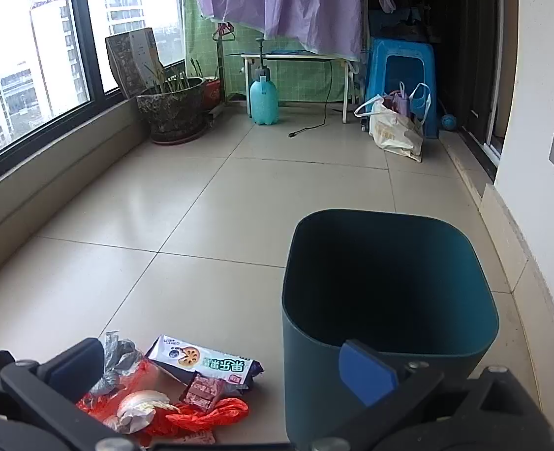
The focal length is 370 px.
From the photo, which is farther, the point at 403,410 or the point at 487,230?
the point at 487,230

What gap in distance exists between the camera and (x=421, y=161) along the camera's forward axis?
130.8cm

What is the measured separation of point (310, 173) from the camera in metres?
1.218

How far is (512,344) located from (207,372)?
600 millimetres

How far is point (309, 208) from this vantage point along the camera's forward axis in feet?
3.376

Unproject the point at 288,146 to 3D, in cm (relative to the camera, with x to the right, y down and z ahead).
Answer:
(5.0, -31.1, 142.0)

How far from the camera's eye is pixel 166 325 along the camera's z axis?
2.229 ft

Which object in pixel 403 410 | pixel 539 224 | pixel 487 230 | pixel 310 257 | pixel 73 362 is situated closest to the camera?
pixel 403 410

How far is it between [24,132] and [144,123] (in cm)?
63.9

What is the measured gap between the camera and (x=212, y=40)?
172.8 cm

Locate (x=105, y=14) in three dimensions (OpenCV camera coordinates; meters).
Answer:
(-0.729, -0.976, 1.310)

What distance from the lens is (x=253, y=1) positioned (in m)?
1.383

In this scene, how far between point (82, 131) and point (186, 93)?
1.499ft

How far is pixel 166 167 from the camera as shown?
1.298m

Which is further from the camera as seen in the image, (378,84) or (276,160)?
(378,84)

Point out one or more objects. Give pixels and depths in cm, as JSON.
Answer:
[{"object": "red plastic bag", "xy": [208, 416], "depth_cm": 42.3}, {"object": "dark teal bin", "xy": [385, 314], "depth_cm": 49.7}]

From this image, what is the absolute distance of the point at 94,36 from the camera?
1213 mm

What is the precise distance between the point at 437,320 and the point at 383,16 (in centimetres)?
157.2
